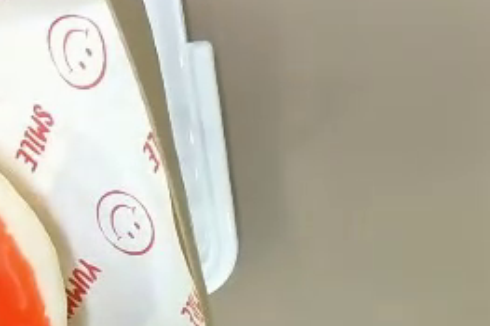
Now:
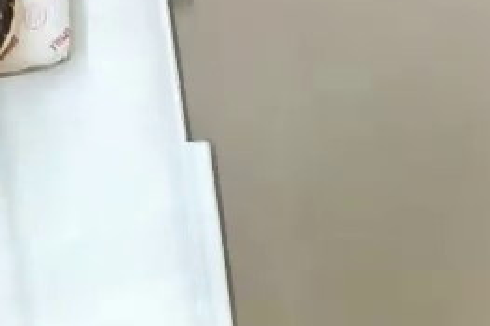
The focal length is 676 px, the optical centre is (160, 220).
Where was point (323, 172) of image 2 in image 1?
[333, 73]
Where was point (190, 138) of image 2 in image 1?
[191, 39]
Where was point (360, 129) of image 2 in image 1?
[374, 29]
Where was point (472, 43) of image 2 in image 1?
out of view
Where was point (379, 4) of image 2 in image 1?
out of view
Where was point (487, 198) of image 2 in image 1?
out of view
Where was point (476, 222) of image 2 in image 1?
out of view
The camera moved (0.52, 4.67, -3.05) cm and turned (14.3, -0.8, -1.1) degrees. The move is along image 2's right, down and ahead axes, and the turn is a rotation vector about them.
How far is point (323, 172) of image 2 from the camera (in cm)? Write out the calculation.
Same point in image 1: (333, 73)
Lens distortion: too large to triangulate
Depth ~ 45.0 cm
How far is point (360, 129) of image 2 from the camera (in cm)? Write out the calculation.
Same point in image 1: (374, 29)
Lens distortion: too large to triangulate
Depth ~ 43.9 cm
